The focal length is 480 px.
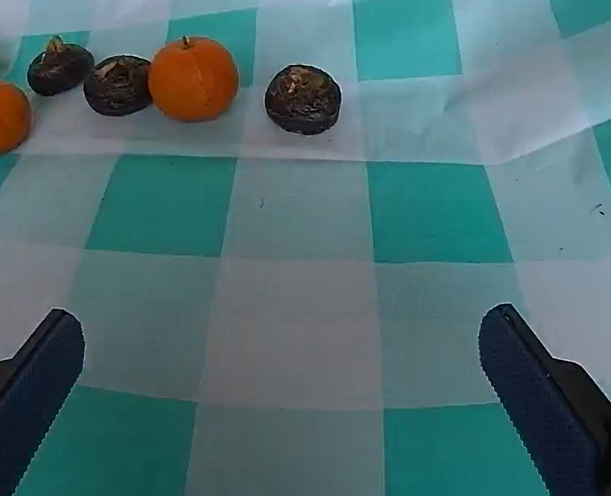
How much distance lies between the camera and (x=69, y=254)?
17.7 cm

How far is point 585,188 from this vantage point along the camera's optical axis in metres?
0.185

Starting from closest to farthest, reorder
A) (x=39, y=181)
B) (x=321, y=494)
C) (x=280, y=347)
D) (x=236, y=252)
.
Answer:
1. (x=321, y=494)
2. (x=280, y=347)
3. (x=236, y=252)
4. (x=39, y=181)

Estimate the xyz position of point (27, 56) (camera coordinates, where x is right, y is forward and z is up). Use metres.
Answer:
(-0.185, 0.263, 0.122)

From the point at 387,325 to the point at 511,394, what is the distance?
0.069m

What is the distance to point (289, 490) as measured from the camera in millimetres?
128

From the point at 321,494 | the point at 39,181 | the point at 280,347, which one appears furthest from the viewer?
the point at 39,181

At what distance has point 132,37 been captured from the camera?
0.266 m

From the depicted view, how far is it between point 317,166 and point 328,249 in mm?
46

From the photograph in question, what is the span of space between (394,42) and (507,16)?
0.216 ft

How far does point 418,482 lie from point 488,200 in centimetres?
12.2

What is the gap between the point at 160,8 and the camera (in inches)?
10.52

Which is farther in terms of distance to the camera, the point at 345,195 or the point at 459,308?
the point at 345,195

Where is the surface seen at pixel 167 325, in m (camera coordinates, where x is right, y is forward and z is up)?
(-0.047, 0.161, -0.027)

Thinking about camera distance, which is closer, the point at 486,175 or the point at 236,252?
the point at 236,252

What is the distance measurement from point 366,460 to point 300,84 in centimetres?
16.2

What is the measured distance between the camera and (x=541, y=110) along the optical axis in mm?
196

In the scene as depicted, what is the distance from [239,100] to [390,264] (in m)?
0.121

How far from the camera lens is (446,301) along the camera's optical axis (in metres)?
0.168

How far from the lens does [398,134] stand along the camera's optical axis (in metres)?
0.223

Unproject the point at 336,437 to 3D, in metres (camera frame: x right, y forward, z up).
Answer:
(0.010, 0.139, -0.058)

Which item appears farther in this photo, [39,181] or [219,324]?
[39,181]

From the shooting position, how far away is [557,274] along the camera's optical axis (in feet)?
0.571
